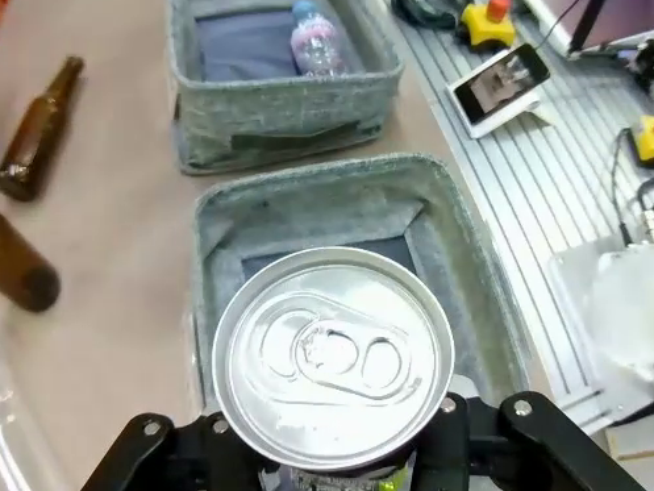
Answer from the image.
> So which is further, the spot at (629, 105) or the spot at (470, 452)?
spot at (629, 105)
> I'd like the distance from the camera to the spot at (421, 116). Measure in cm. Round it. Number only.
53
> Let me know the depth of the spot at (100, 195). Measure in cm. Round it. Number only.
46
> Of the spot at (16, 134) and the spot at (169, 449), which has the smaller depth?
spot at (169, 449)
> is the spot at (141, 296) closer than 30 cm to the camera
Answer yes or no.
no
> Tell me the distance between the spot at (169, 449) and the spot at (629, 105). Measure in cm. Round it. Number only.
93
